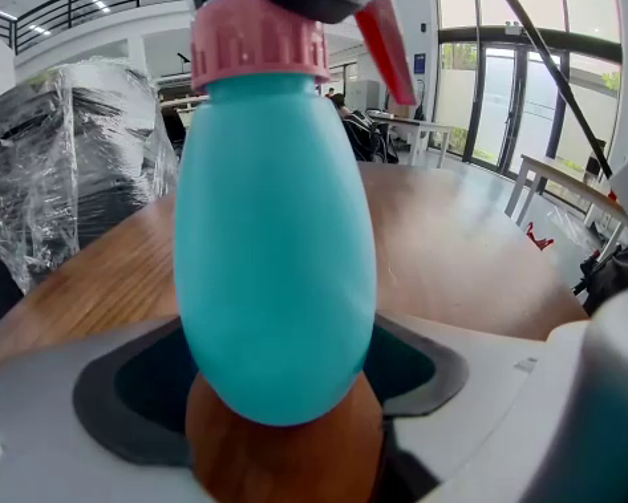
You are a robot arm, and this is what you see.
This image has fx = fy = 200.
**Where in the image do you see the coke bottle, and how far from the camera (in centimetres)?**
Not visible

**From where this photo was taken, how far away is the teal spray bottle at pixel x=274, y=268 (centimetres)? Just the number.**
4.6

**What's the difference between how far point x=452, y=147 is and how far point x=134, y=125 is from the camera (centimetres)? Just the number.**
331.7

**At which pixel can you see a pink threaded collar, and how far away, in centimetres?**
x=256, y=41, 3.0 centimetres

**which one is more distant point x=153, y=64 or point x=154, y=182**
point x=153, y=64

